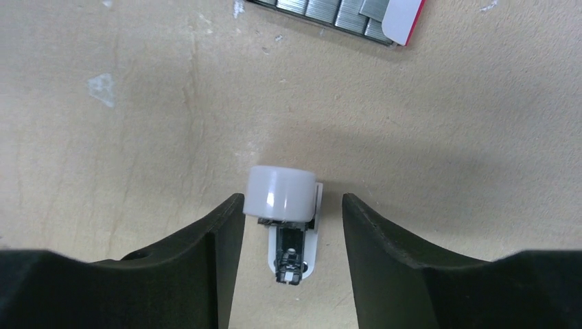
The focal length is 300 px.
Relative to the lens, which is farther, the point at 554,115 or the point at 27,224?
the point at 27,224

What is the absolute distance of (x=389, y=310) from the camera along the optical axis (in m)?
0.08

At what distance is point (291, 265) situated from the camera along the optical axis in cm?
15.8

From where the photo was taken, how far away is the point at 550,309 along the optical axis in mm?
33

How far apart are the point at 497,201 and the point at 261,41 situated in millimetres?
142

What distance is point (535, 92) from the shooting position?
0.13 m

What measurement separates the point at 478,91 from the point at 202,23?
131 mm

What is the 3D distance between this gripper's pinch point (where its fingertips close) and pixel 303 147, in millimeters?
27

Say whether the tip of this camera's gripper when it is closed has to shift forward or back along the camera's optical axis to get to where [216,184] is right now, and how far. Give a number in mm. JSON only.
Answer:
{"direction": "forward", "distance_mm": 19}

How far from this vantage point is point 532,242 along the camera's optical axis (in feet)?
0.52

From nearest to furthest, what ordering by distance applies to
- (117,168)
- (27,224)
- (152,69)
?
1. (152,69)
2. (117,168)
3. (27,224)

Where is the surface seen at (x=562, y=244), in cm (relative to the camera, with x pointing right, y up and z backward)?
(14.1, -4.0, -15.6)

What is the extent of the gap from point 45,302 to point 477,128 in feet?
0.53

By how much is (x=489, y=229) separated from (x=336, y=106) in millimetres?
106

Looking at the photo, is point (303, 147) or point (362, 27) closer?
point (362, 27)

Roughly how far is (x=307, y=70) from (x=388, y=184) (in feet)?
0.23

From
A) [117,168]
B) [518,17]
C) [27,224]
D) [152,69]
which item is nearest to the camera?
[518,17]

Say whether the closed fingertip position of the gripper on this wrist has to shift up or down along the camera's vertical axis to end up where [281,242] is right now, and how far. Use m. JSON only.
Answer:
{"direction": "down", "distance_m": 0.023}

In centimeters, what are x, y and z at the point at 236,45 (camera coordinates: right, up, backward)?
(-2.8, 5.9, -14.1)

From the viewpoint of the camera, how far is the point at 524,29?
12.4cm

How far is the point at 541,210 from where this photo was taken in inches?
5.94

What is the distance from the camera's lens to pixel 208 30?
140 millimetres

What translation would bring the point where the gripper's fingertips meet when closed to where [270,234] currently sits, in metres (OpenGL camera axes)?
(-0.014, -0.022, -0.023)

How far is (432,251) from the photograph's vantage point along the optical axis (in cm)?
7.7

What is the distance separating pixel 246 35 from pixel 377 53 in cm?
6.1

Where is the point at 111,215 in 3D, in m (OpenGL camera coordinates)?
(-0.116, -0.029, -0.185)
